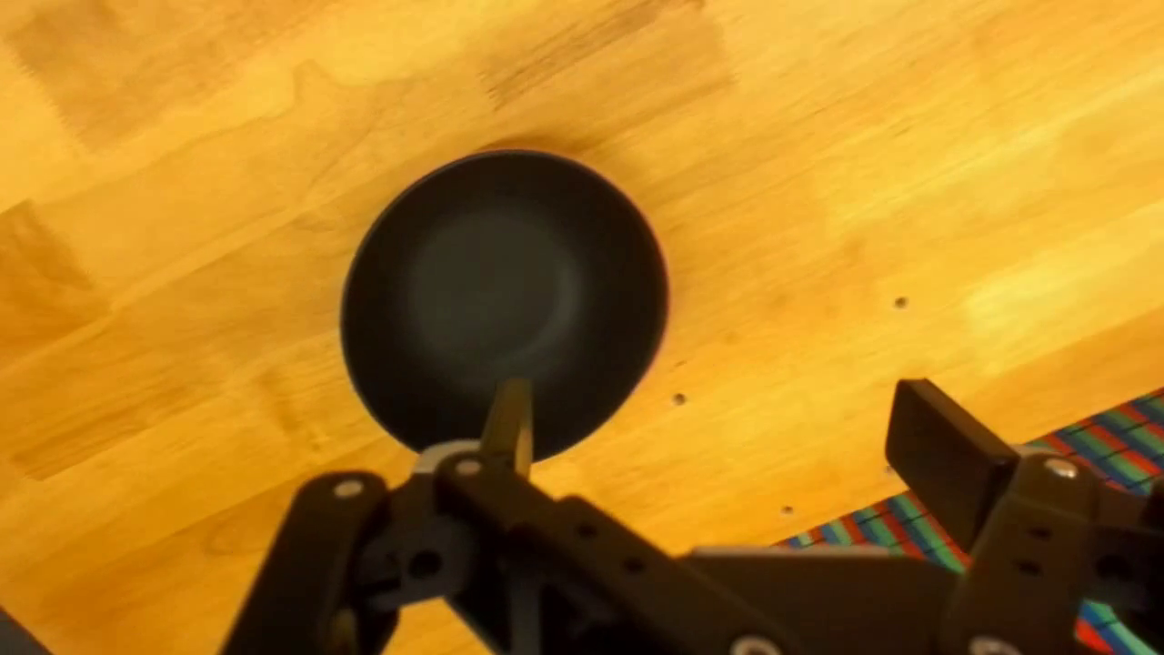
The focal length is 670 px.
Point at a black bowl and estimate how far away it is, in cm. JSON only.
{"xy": [500, 283], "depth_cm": 41.4}
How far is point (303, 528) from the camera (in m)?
0.098
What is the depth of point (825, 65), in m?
0.387
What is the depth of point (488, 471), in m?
0.114
